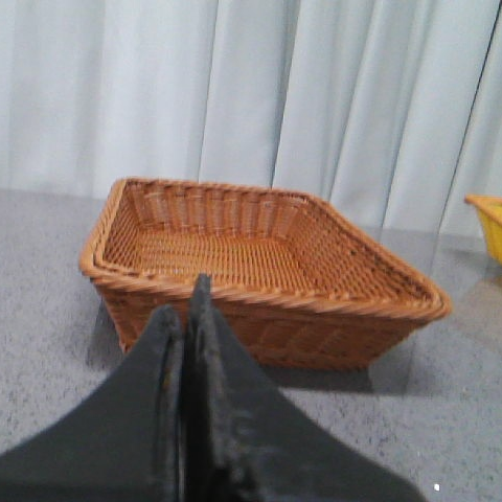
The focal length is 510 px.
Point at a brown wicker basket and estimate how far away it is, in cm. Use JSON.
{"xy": [264, 267], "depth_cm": 52.4}
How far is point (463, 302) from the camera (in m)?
0.528
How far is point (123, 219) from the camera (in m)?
0.511
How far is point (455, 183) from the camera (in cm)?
81.7
